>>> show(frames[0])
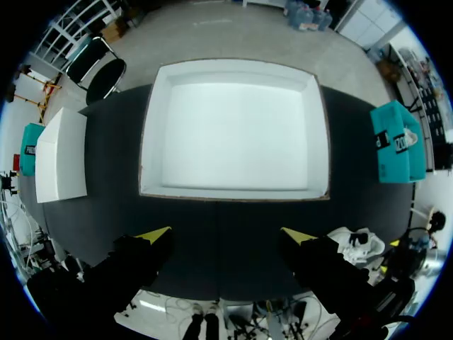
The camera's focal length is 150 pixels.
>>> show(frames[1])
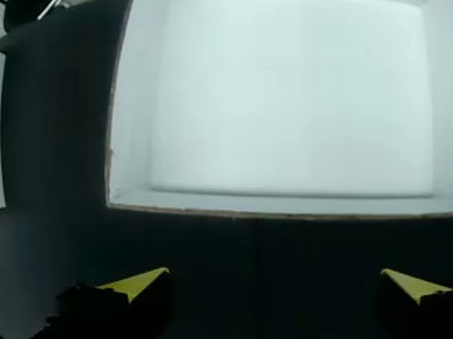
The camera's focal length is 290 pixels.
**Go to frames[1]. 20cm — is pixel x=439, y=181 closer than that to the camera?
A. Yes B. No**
B. No

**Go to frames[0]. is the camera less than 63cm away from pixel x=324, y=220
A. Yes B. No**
A. Yes

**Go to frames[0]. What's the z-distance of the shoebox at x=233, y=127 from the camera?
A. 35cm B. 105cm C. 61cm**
A. 35cm

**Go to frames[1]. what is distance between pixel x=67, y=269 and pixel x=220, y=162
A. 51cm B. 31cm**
B. 31cm

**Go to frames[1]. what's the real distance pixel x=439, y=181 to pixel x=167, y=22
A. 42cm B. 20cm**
A. 42cm

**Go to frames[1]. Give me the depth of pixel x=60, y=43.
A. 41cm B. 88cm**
A. 41cm

